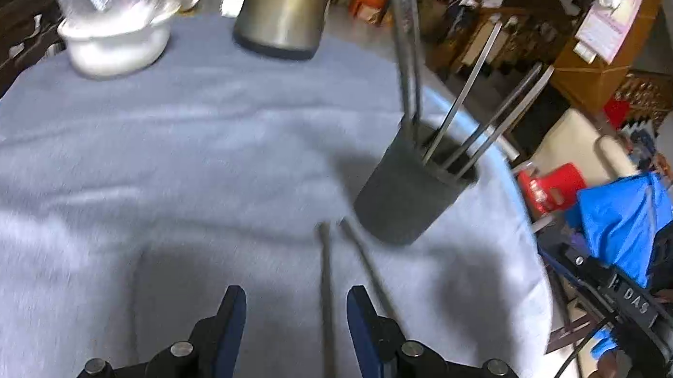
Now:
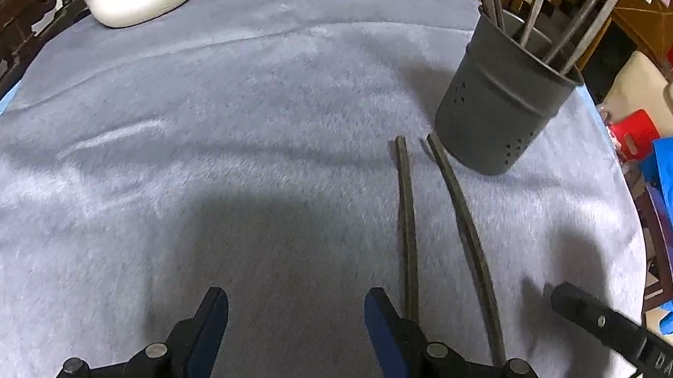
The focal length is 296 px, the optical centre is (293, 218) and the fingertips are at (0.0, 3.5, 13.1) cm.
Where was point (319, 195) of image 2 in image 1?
[263, 265]
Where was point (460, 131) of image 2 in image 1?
[374, 214]
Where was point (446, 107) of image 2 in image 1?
[366, 193]
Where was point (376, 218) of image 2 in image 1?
[304, 284]
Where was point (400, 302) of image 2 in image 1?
[320, 350]
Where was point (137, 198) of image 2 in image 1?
[121, 257]
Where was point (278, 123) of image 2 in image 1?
[231, 204]
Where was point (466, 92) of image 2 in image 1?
[379, 190]
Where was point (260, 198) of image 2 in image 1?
[218, 265]
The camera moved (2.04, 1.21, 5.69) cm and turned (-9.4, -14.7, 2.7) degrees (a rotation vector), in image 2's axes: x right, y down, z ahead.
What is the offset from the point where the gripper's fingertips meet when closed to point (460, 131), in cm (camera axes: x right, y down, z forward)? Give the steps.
Same point in image 1: (374, 214)
Lens distortion: too large to triangulate
Estimated depth: about 17.0 cm
Right of the camera: about 11.2 cm
Down from the camera: about -5.8 cm
Offset = (right, down, depth) - fingertips = (11.2, -5.8, 17.0) - (0.0, 3.5, 13.1) = (11.2, -9.3, 3.9) cm
Is that point where the fingertips would close? no
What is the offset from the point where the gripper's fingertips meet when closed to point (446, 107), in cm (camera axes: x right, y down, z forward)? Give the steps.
Same point in image 1: (366, 193)
Lens distortion: too large to triangulate
Estimated depth: about 17.8 cm
Right of the camera: about 10.8 cm
Down from the camera: about -7.8 cm
Offset = (right, down, depth) - fingertips = (10.8, -7.8, 17.8) - (0.0, 3.5, 13.1) = (10.8, -11.3, 4.7) cm
Is that point where the fingertips would close? no
